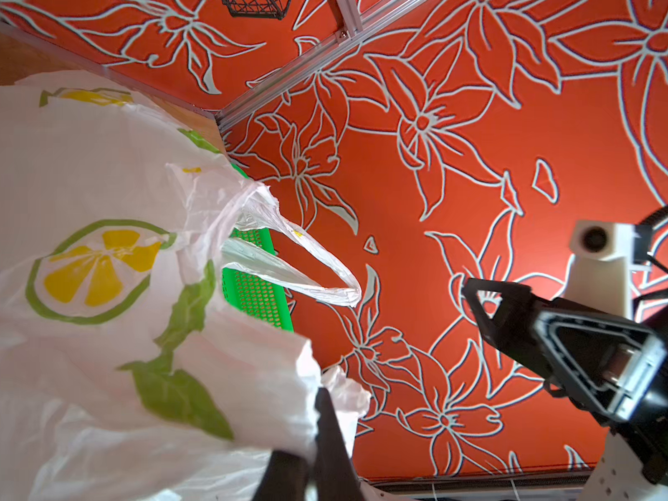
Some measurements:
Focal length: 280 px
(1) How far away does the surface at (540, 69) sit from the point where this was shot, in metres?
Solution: 0.555 metres
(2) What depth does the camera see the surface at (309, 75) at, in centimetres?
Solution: 67.0 centimetres
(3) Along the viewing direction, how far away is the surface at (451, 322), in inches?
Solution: 25.9 inches
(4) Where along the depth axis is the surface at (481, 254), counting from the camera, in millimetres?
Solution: 625 millimetres
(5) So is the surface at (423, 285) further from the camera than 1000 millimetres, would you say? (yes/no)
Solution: no
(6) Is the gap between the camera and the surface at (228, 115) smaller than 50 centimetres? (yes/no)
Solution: no
